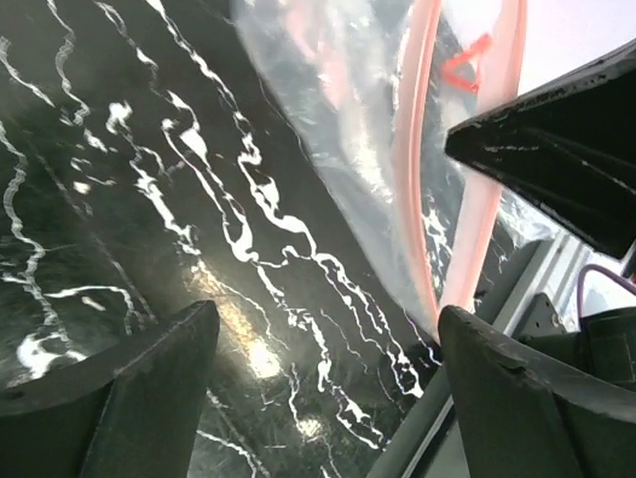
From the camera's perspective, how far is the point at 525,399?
0.276 feet

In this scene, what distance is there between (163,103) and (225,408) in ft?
0.641

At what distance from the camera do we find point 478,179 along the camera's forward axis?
0.203 m

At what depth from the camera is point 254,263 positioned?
316 mm

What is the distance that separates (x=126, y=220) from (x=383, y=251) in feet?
0.681

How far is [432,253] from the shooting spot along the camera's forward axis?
437 mm

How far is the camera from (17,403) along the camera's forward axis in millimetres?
68

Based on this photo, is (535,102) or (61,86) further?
(61,86)

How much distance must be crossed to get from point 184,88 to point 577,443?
0.316 m

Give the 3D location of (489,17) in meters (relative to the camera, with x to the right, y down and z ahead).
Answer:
(0.220, -0.285, 0.606)

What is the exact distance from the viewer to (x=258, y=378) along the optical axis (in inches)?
11.52

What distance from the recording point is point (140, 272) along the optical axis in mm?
268

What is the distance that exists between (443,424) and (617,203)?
0.280 m

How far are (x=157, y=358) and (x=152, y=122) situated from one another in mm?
235

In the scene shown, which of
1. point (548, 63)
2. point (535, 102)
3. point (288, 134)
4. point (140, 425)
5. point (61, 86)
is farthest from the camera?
point (548, 63)

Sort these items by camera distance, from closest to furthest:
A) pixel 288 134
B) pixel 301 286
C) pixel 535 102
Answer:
pixel 535 102
pixel 301 286
pixel 288 134

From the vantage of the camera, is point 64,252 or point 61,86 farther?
point 61,86

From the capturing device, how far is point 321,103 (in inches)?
15.78

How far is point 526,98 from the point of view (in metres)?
0.165

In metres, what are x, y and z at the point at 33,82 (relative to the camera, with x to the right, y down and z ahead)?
(-0.155, -0.085, 0.264)

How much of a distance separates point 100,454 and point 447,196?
1.461 ft

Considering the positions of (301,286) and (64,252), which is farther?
(301,286)

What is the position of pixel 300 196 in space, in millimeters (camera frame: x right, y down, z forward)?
(-13, -32, 358)
